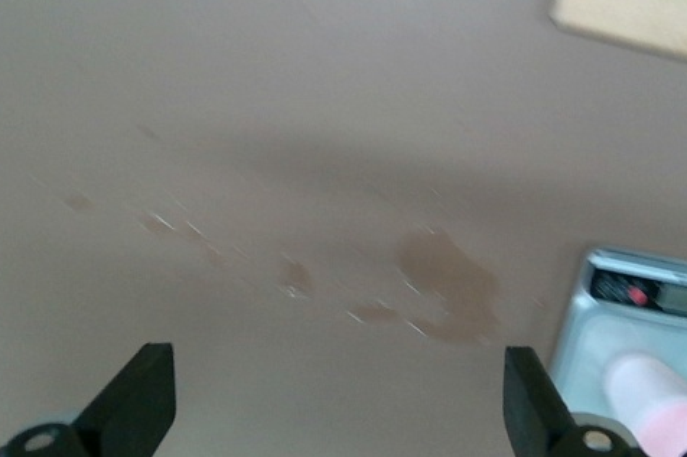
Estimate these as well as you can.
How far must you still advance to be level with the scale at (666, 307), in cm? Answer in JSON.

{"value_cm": 32.5}

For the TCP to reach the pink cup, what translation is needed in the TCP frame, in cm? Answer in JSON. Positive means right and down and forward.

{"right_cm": 22.5, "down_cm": 15.8, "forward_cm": 22.7}

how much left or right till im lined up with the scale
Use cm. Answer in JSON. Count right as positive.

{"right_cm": 26.9}

